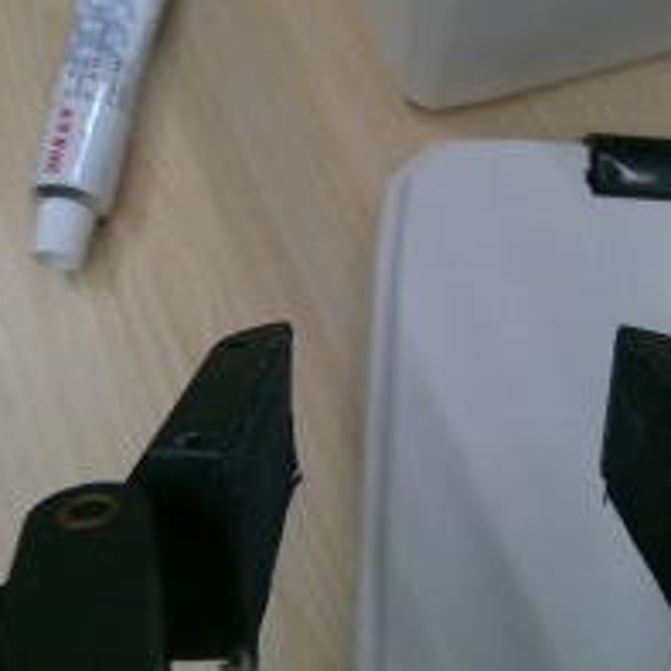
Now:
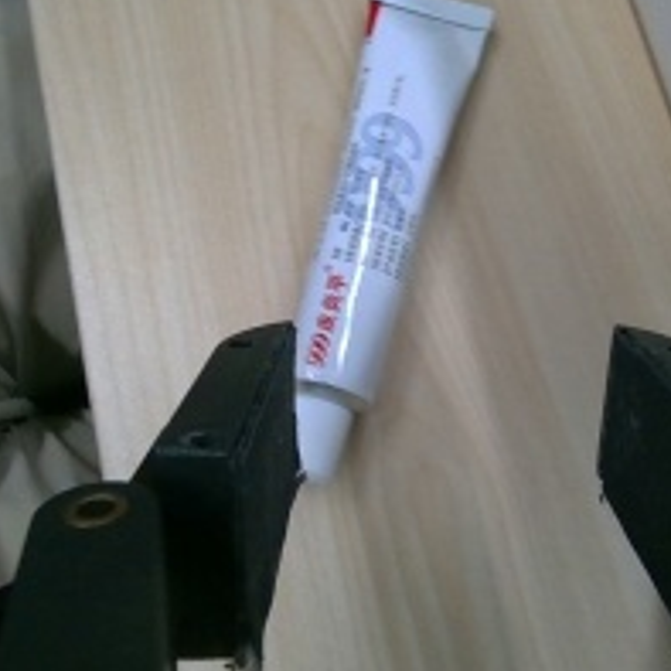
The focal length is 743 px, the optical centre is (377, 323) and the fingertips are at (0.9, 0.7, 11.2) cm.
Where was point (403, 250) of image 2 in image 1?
[123, 88]
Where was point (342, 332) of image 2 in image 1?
[76, 149]
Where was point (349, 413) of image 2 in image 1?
[92, 214]
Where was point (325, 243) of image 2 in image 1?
[58, 86]
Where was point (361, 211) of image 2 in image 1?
[84, 60]
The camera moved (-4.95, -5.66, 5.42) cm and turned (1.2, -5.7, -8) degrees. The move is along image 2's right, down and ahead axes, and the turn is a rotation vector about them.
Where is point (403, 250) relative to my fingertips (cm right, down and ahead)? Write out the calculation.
Same point in image 1: (123, 88)
Lens distortion: small
With the camera's turn undone = (123, 88) rotated by (-1.2, 5.7, 8) degrees = (237, 84)
Parallax in x = 237 - 403 = -166 px
Pixels from centre = 237 - 377 = -140 px
Depth = (focal length × move right - pixels from centre × move ahead) / parallax = (743 × (-4.95) - (-140) × 5.42) / (-166) = (-3677.85 - (-758.8)) / (-166) = -2919.05 / (-166) = 17.6 cm
Right of the camera = (x - centre x) × depth / focal length = (403 - 377) × 17.6 / 743 = 0.6 cm
Down from the camera = (y - centre y) × depth / focal length = (250 - 323) × 17.6 / 743 = -1.7 cm
From the fingertips = (right, down, depth) - fingertips = (0.6, -1.7, 17.6) - (0.9, 0.7, 11.2) = (-0.3, -2.4, 6.4) cm
Is that point where the fingertips would close? no
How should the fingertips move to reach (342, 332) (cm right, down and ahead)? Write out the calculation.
Same point in image 1: (76, 149)
Lens distortion: small
With the camera's turn undone = (76, 149) rotated by (-1.2, 5.7, 8) degrees = (185, 137)
Parallax in y = 137 - 332 = -195 px
Pixels from centre = 137 - 323 = -186 px
Depth = (focal length × move down - pixels from centre × move ahead) / parallax = (743 × (-5.66) - (-186) × 5.42) / (-195) = (-4205.38 - (-1008.12)) / (-195) = -3197.26 / (-195) = 16.4 cm
Right of the camera = (x - centre x) × depth / focal length = (342 - 377) × 16.4 / 743 = -0.8 cm
Down from the camera = (y - centre y) × depth / focal length = (332 - 323) × 16.4 / 743 = 0.2 cm
From the fingertips = (right, down, depth) - fingertips = (-0.8, 0.2, 16.4) - (0.9, 0.7, 11.2) = (-1.7, -0.5, 5.2) cm
Is that point where the fingertips would close? no
